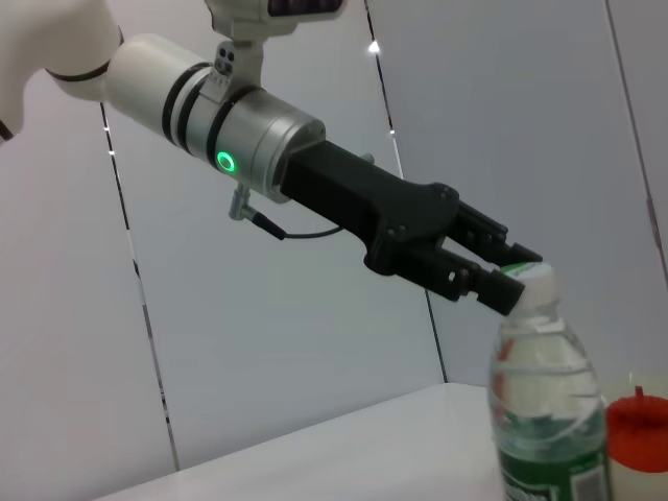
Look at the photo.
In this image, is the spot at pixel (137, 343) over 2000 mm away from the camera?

No

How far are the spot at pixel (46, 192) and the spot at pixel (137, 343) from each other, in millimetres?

Just about 219 mm.

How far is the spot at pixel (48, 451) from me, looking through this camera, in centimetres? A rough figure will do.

About 77 cm from the camera.

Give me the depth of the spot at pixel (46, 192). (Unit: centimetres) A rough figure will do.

It's about 79 cm away.

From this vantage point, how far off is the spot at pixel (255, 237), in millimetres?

About 882 mm.

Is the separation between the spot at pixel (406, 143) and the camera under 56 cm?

No

